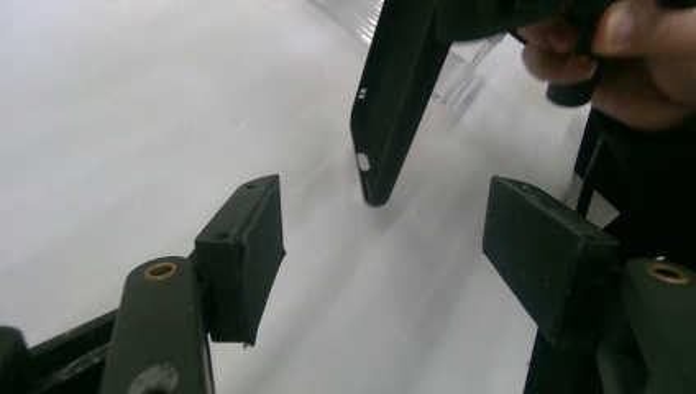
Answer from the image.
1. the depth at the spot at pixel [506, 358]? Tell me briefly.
Estimated at 225 mm.
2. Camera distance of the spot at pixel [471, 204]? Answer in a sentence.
That's 285 mm.
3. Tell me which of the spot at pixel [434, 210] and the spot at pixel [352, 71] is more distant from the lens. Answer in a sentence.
The spot at pixel [352, 71] is further away.
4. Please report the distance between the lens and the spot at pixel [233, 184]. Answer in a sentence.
That's 215 mm.
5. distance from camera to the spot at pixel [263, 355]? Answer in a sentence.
It's 174 mm away.
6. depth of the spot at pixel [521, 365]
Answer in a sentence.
I'd estimate 227 mm.
